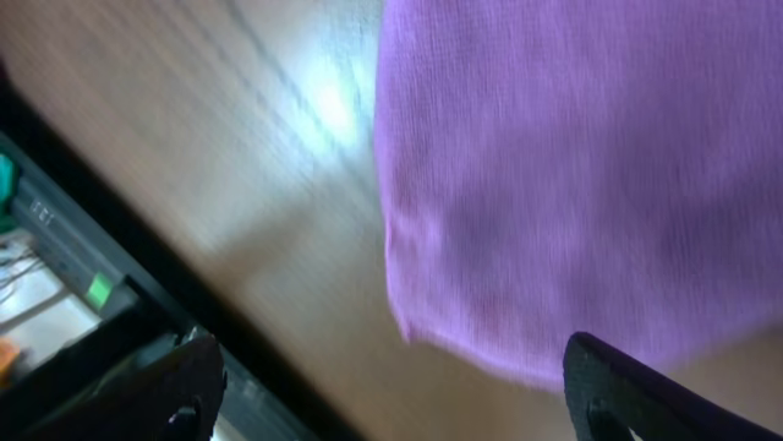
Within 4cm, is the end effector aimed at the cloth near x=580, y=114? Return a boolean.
False

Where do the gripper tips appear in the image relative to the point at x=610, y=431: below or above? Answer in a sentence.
The gripper tips appear above the point at x=610, y=431 in the image.

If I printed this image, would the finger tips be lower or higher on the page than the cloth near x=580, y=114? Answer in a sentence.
In the image, the finger tips appear lower than the cloth near x=580, y=114.

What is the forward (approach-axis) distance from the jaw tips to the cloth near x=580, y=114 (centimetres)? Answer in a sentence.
For the fingertips to be even with the cloth near x=580, y=114, the arm must advance 5.3cm.

